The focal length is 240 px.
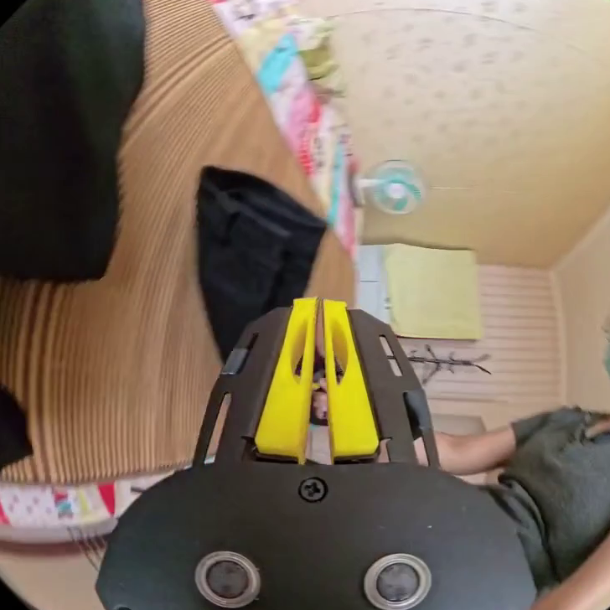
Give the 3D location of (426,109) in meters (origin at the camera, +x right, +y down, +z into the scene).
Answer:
(0.581, -0.970, 0.836)

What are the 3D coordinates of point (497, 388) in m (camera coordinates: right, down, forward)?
(1.783, 0.787, 1.695)

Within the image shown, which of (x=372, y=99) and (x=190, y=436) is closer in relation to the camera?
(x=190, y=436)

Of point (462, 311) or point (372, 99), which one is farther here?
point (462, 311)

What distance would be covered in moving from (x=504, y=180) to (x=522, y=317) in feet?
4.90

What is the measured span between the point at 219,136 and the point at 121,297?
34.2 centimetres

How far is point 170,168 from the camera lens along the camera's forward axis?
0.30 meters

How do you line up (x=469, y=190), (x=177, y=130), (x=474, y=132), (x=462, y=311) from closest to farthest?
(x=177, y=130) < (x=474, y=132) < (x=469, y=190) < (x=462, y=311)

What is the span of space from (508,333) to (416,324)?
3.372ft

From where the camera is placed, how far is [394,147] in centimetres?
112.6

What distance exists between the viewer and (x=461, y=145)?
96.1cm

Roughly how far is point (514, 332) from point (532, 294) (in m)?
0.51

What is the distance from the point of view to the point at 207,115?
335 mm

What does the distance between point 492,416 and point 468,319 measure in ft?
3.10

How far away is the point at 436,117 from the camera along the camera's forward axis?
86.2 cm

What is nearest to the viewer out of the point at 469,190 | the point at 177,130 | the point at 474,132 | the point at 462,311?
the point at 177,130

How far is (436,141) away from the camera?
39.18 inches

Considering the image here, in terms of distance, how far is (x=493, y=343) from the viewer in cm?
181.3

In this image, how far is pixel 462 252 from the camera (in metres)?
1.89

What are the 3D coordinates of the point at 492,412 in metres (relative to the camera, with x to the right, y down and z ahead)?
(1.688, 0.991, 1.620)

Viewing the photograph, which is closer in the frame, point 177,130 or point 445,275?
point 177,130

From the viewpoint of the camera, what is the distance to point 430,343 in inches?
79.35

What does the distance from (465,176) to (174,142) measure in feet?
5.19
